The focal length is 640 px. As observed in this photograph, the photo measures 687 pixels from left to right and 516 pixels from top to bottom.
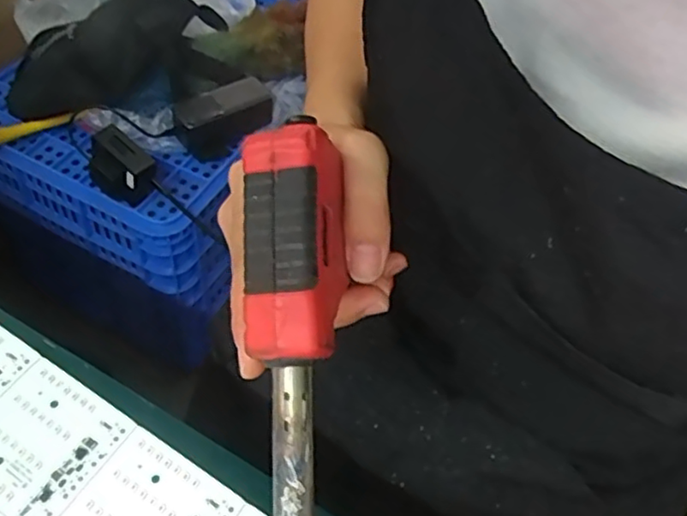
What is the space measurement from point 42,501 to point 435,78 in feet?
0.77

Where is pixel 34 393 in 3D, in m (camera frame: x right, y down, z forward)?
(-0.134, 0.059, 0.267)

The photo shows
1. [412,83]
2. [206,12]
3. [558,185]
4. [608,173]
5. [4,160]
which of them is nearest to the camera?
[608,173]

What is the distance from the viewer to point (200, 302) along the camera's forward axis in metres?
0.93

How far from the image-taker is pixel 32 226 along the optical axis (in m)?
0.97

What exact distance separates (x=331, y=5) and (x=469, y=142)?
0.601 feet

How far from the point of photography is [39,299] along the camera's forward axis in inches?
37.82

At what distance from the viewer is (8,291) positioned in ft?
3.09

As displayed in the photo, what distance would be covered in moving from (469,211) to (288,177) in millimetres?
95

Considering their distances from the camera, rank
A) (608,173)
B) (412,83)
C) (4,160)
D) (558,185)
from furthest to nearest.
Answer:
(4,160) → (412,83) → (558,185) → (608,173)

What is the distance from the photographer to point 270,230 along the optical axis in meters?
0.22

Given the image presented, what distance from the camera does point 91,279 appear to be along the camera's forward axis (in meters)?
0.99

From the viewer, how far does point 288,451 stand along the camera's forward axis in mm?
211

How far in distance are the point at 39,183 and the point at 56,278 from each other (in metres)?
0.20

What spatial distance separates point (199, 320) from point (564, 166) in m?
0.81

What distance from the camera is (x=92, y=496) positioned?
0.24 metres

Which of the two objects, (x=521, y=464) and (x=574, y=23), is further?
(x=521, y=464)

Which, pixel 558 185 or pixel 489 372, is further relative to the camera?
pixel 489 372

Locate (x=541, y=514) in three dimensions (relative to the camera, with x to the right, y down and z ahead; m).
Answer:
(0.111, 0.145, 0.363)

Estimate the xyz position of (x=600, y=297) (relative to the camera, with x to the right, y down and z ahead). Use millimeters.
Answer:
(94, 15, 240)

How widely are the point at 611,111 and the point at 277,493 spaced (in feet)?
0.58

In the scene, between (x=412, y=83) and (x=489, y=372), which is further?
(x=489, y=372)

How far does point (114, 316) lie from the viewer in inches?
38.69
